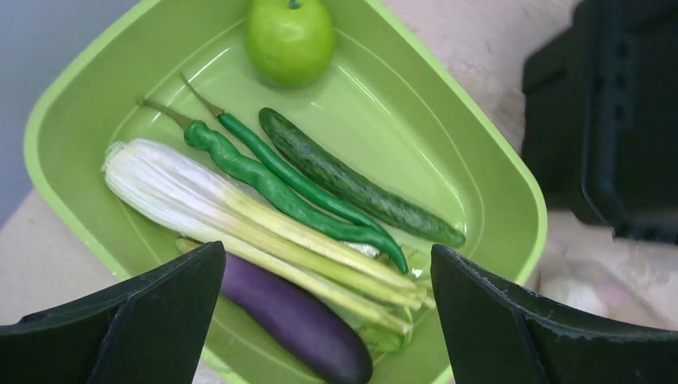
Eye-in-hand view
When you look at this picture and think about how far things are from the camera, which would you say is nearer, the surface at (x=462, y=335) or the apple at (x=290, y=30)?
Answer: Going with the surface at (x=462, y=335).
Depth of the surface at (x=375, y=130) minus depth of the surface at (x=604, y=329), in centimetres?
Answer: 28.5 cm, approximately.
Which one is farther, camera-wise: the surface at (x=441, y=150) or the tray at (x=75, y=105)?
Answer: the surface at (x=441, y=150)
Who's farther from the camera here, the surface at (x=222, y=30) or the surface at (x=568, y=286)?
Answer: the surface at (x=568, y=286)
In this picture, how far from the camera is the surface at (x=586, y=325), in centimetres?
Answer: 6.7 cm, roughly.
